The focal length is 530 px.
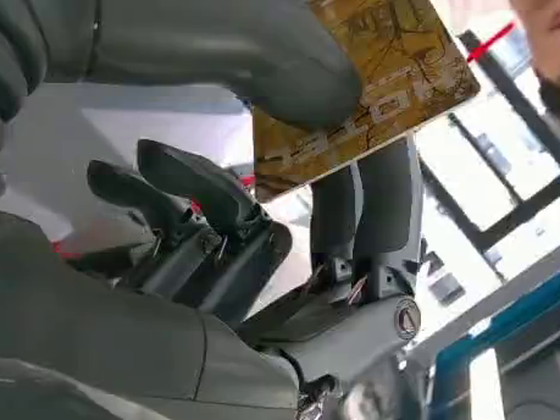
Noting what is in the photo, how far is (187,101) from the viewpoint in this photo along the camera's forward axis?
10.671 feet

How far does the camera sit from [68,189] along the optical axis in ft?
3.57

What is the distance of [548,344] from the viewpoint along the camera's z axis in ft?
12.06

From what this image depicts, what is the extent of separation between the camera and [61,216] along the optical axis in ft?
3.66

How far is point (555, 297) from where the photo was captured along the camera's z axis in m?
3.60

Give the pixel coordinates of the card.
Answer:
(364, 62)

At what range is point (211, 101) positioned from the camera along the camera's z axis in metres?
3.50
